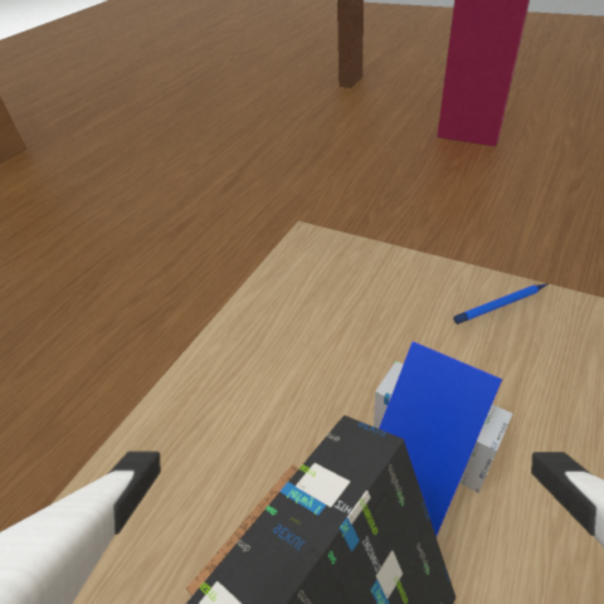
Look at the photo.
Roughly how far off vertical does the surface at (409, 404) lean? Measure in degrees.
42°
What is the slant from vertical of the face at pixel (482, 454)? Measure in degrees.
0°
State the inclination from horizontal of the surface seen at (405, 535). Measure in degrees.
71°
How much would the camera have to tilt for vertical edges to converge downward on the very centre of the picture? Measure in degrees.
46°
